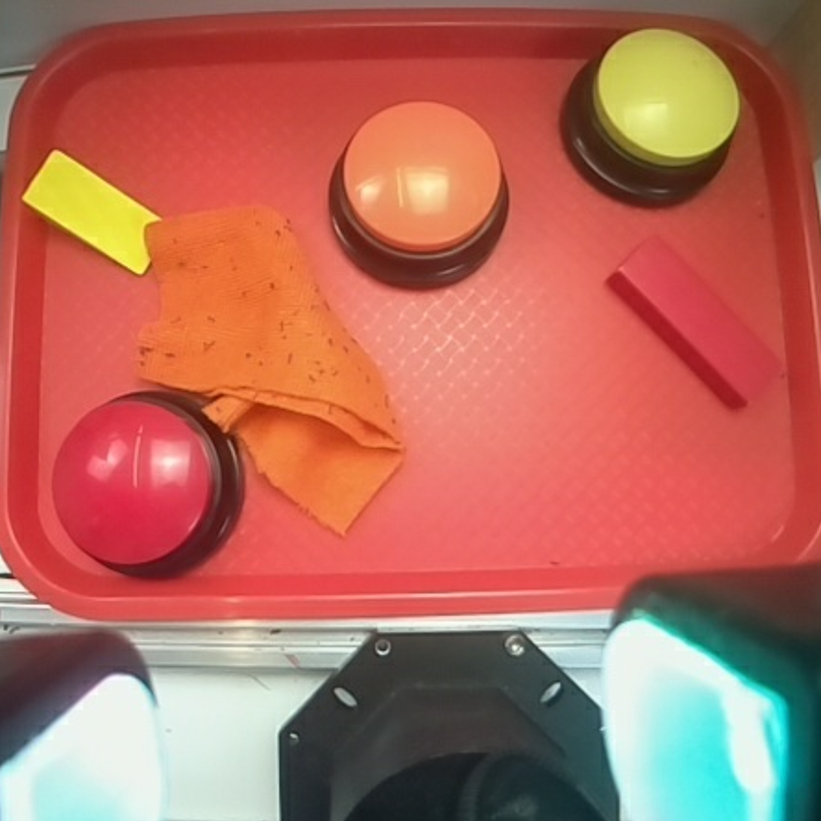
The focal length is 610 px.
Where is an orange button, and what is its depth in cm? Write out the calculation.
Location: (420, 167)
Opposite edges: (344, 177), (500, 177)
Apparent span = 500 - 344 = 156 px
Actual span ≈ 7.1 cm
Distance = focal length × actual span / apparent span = 610 × 7.1 / 156 = 27.8 cm
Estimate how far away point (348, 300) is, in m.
0.302
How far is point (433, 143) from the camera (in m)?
0.276
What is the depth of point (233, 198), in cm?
30.6
